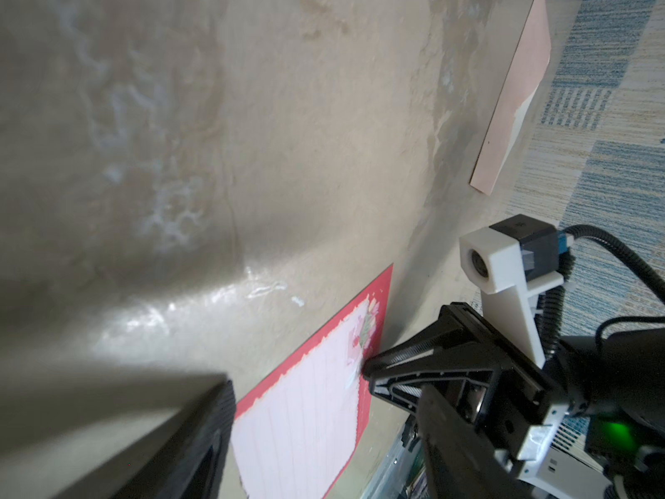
Input: Say whether the peach envelope at pixel column 511, row 109 sits closer to the lens than the point at column 533, row 472 does. Return a boolean.
Output: False
Input: So how far away from us is the point at column 526, row 260 in this picture?
Output: Estimated at 6.8 in.
Input: The point at column 123, row 281 nearer to the lens than the point at column 345, row 370? Return a boolean.
Output: True
Input: The point at column 630, row 366 is how far from the camera?
Output: 7.5 in from the camera.
Input: depth of the point at column 306, row 432
Output: 6.5 in, roughly.
Input: In this picture, how far from the camera is the point at column 412, row 130?
Output: The point at column 412, row 130 sits about 5.6 in away.
